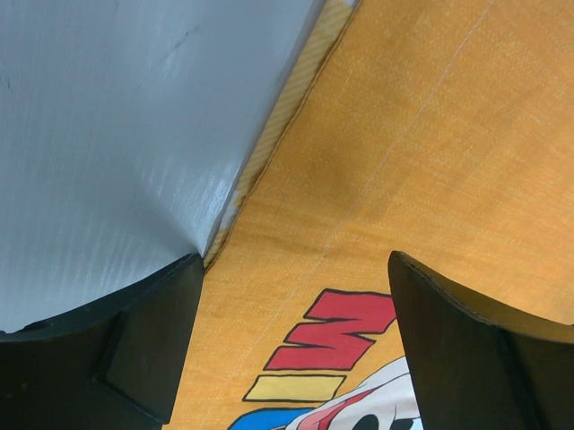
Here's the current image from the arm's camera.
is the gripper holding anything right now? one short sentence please the black jaws are open and don't seem to be holding anything.
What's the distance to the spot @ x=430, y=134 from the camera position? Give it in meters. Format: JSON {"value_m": 0.146}
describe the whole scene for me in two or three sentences two black gripper jaws reach in from the bottom corners, spread apart. most of the view is an orange sheet-like surface with a red, yellow and blue printed design and part of a cartoon face near the bottom. a smooth grey surface with a straight edge fills the upper left, with a thin striped strip running along that edge.
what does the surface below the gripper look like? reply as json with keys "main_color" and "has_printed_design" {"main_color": "orange", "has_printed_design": true}
